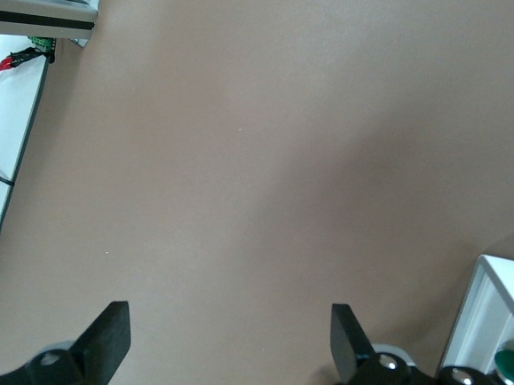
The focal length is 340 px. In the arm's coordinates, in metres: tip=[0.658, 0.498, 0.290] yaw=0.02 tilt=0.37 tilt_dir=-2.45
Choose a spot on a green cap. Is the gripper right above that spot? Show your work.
Green cap: at (510, 365)
Going straight down, the gripper lands at: (313, 159)
Error right in the image ≈ 0.249 m
Error up in the image ≈ -0.226 m
Image right, in the arm's axes = (cos(yaw), sin(yaw)) = (cos(0.02), sin(0.02)) = (1.000, 0.020)
Image up, in the arm's axes = (-sin(yaw), cos(yaw)) = (-0.020, 1.000)
Move = error right * image right + error up * image up = 0.249 * (1.000, 0.020) + (-0.226) * (-0.020, 1.000) = (0.254, -0.221) m
New position = tip + move = (0.658, 0.498) + (0.254, -0.221) = (0.912, 0.277) m
Distance to move = sqrt(0.254^2 + (-0.221)^2) = 0.337 m
Lined up (within 0.02 m)? 0.337 >= 0.02, so no
